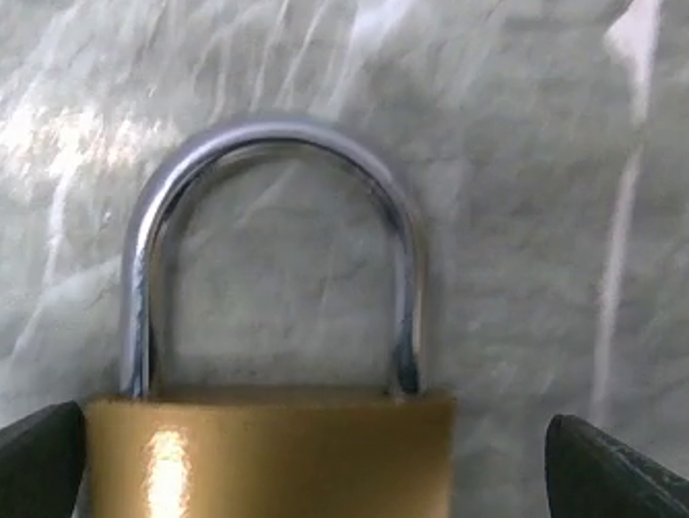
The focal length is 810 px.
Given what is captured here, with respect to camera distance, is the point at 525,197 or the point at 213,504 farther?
the point at 525,197

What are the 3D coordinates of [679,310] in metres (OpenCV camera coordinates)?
(0.070, 0.011, 0.168)

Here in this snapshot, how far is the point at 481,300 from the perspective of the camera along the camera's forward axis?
161 mm

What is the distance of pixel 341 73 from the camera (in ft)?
0.51

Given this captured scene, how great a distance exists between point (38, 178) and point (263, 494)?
2.74 inches

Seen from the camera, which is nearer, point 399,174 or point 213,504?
point 213,504

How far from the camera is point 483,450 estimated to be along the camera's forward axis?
0.16 metres

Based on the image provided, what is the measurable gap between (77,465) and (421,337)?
0.229 ft

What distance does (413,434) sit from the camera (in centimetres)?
14.1

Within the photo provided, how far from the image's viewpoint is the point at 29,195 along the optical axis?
14.7 centimetres

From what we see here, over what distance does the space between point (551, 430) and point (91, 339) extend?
0.286 ft

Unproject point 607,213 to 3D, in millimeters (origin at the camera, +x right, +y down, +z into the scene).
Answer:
(53, -9, 164)

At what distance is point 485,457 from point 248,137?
0.08 meters

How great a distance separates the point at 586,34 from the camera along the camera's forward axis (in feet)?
0.53

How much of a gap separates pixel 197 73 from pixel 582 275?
85mm

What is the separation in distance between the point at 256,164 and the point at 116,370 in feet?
0.15

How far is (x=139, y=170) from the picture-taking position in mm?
150

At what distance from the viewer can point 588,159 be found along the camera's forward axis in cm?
16.2

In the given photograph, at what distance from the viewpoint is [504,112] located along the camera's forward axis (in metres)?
0.16

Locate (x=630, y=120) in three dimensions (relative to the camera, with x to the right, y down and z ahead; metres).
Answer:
(0.057, -0.027, 0.163)
